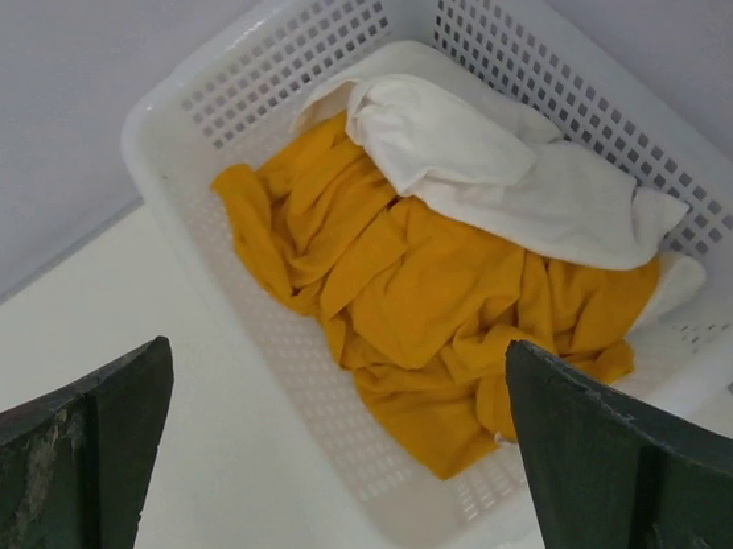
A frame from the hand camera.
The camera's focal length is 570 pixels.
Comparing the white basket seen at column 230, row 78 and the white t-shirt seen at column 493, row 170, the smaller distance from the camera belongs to the white t-shirt.
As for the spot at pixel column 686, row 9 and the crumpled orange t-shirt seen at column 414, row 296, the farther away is the crumpled orange t-shirt seen at column 414, row 296.
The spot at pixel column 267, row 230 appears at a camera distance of 38.3 cm.
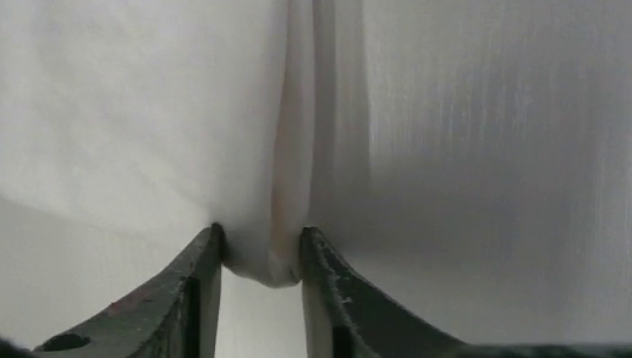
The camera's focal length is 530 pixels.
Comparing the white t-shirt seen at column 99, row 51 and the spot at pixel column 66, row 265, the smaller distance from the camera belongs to the white t-shirt seen at column 99, row 51.
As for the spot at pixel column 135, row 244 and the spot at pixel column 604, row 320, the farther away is the spot at pixel column 135, row 244.
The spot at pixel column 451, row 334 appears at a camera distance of 13.6 cm.
